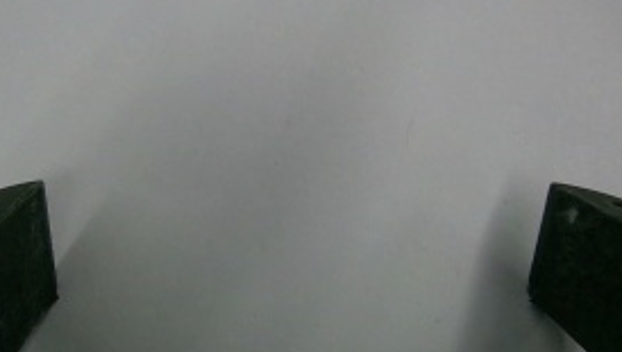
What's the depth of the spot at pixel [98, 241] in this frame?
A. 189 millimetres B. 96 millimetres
B.
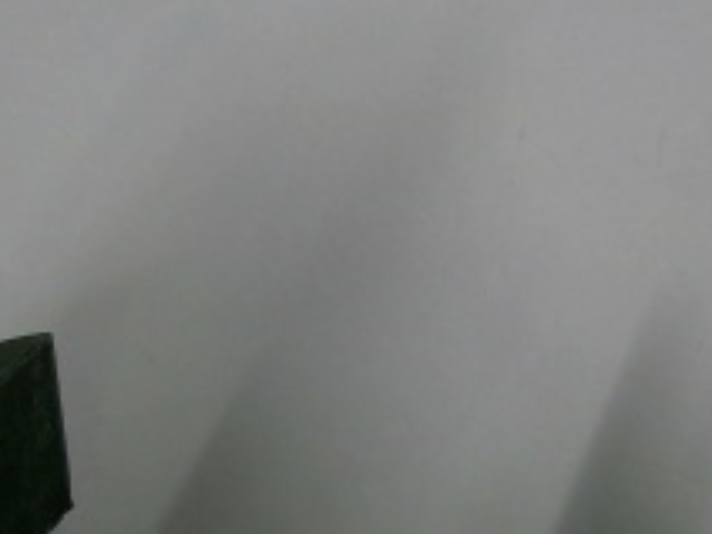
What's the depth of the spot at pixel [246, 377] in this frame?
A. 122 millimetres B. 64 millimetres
A.
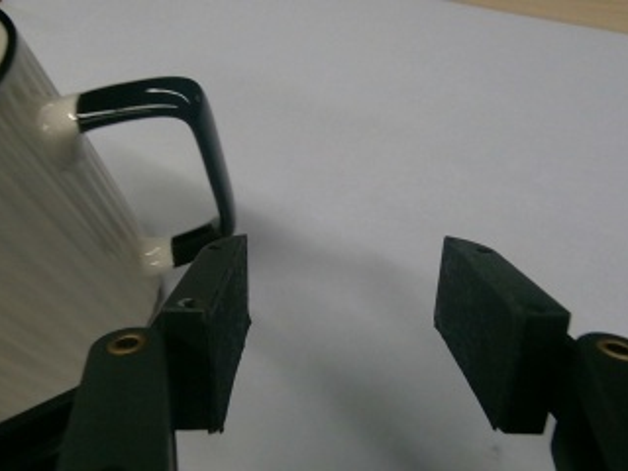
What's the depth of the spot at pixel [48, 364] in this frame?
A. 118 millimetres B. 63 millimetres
A.
